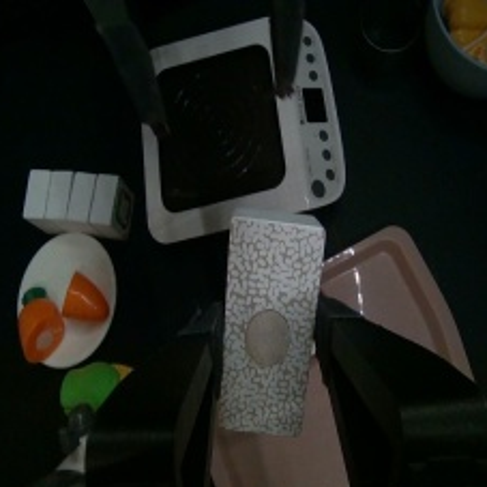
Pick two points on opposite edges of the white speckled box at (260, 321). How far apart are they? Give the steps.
True size ≈ 3.3 cm
Opposite edges: (226, 319), (312, 325)
Size in the image = √((312 - 226)² + (325 - 319)²) = 86 px
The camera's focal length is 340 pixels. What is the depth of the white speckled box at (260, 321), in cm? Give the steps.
Distance from the camera = focal length × true size / size in the image = 340 × 3.3 / 86 = 13.0 cm
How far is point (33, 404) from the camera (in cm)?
33.4
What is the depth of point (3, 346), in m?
0.349
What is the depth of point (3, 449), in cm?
32.8
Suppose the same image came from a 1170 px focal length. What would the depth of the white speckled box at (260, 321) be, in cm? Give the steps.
Distance from the camera = focal length × true size / size in the image = 1170 × 3.3 / 86 = 44.9 cm
